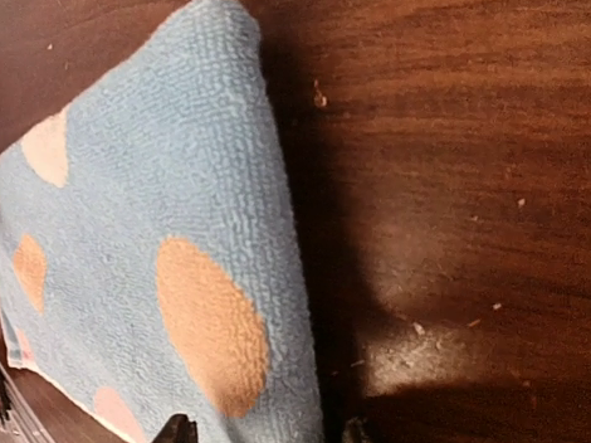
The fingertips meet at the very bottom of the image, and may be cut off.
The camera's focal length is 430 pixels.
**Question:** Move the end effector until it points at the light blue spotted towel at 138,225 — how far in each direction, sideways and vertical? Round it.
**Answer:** left by 0.04 metres and up by 0.04 metres

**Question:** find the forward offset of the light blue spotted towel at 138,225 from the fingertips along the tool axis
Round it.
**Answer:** roughly 0.04 metres

